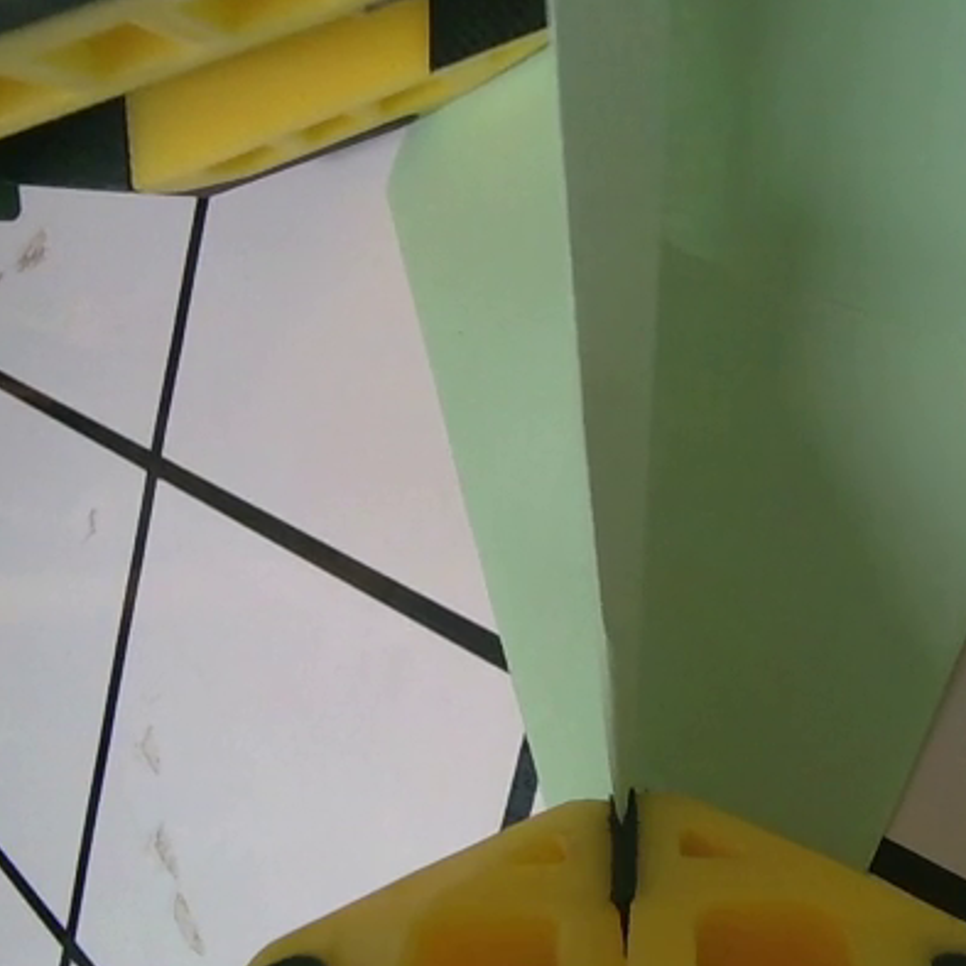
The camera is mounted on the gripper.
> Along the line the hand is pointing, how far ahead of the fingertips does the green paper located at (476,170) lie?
Around 6.5 cm.
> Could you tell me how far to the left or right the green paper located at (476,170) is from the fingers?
Left: 1.9 cm.
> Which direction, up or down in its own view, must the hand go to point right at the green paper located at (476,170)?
Up.
